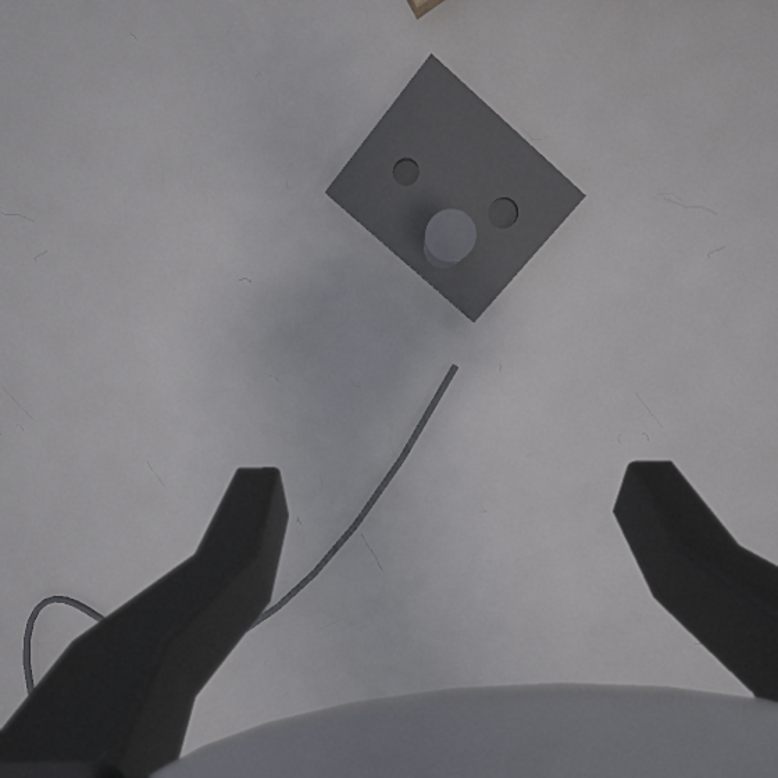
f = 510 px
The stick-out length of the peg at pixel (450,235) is 55 mm.
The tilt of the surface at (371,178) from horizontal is 0°.
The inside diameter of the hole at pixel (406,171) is 12 mm.
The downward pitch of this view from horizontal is 79°.
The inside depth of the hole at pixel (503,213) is 5 mm.
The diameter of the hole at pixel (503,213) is 14 mm.
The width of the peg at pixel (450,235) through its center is 18 mm.
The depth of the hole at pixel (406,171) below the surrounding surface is 6 mm.
